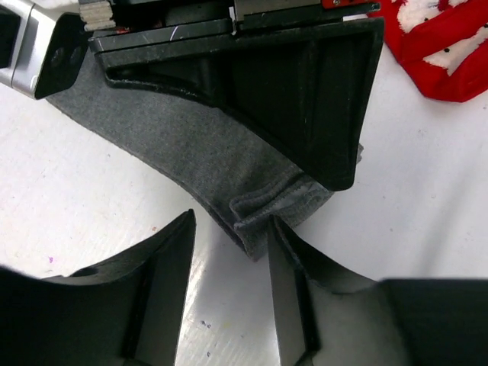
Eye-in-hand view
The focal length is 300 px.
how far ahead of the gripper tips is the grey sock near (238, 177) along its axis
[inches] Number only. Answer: 1.5
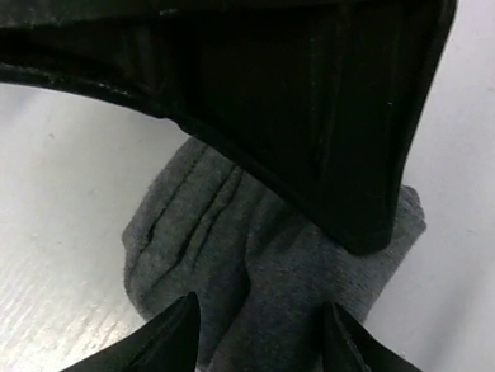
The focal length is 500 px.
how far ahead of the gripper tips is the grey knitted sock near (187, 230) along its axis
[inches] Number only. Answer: 0.9
